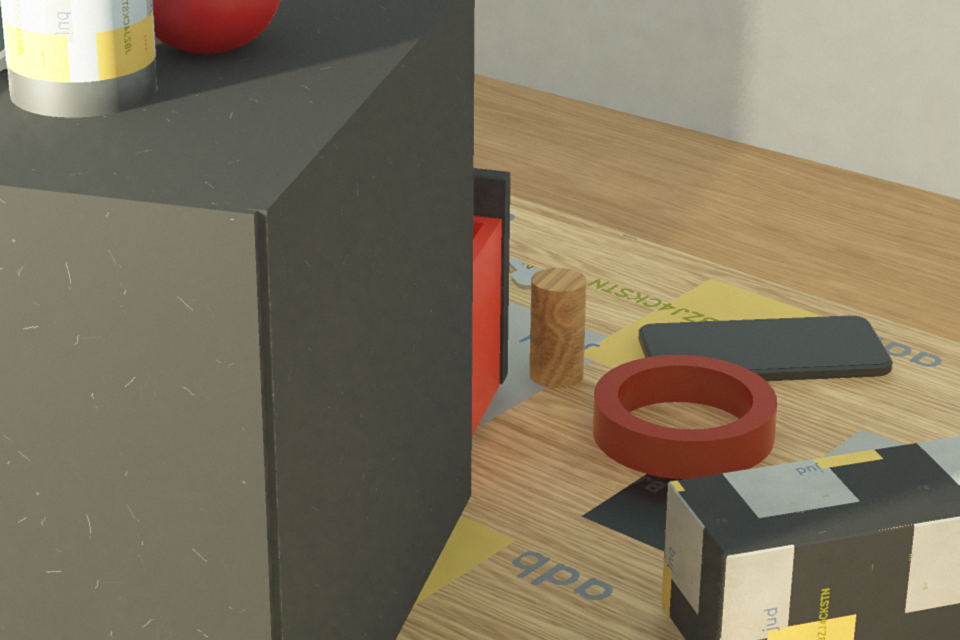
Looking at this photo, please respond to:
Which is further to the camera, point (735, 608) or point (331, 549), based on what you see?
point (735, 608)

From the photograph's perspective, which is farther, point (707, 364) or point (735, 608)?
point (707, 364)

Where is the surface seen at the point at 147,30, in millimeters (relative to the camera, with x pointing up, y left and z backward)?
(117, 135, -886)

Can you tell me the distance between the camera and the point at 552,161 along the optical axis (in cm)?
414.0

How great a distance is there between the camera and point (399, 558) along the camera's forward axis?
1043mm

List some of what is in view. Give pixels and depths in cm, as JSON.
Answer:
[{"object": "cylinder", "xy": [557, 327], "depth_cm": 127.1}]

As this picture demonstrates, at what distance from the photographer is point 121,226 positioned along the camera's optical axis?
809 mm

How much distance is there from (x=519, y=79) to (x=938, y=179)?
94.2cm

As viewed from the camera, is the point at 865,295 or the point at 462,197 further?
the point at 865,295

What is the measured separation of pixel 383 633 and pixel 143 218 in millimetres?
301

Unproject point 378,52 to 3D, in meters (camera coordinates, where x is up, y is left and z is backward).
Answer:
(0.116, 0.044, -0.953)

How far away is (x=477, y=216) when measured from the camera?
1.23 meters

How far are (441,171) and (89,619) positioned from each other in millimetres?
276

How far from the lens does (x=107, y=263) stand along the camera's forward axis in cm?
81.8

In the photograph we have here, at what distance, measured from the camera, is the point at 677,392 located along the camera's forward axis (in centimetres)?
127.1

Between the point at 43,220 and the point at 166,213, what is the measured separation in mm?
50

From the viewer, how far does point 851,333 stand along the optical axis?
1338mm

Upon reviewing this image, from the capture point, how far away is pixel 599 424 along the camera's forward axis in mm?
1219
